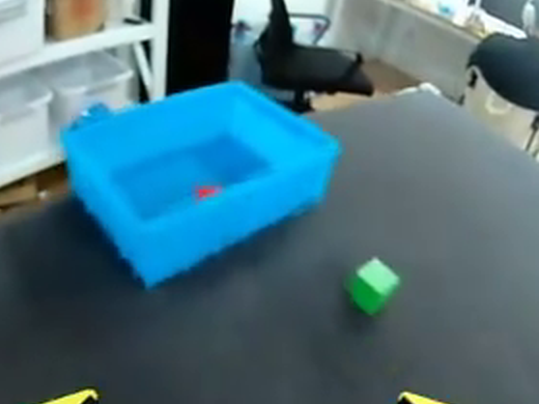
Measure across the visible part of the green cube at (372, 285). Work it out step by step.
True span ≈ 4.0 cm
Edges: (356, 302), (389, 269)
Span in the image = √((389 - 356)² + (302 - 269)²) = 47 px
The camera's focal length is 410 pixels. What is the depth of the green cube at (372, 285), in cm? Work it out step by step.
Distance = focal length · true span / span in the image = 410 · 4.0 / 47 = 34.9 cm
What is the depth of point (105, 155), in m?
0.40
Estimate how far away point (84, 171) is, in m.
0.32
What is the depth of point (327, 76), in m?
1.46
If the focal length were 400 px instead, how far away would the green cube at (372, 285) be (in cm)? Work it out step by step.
Distance = focal length · true span / span in the image = 400 · 4.0 / 47 = 34.0 cm
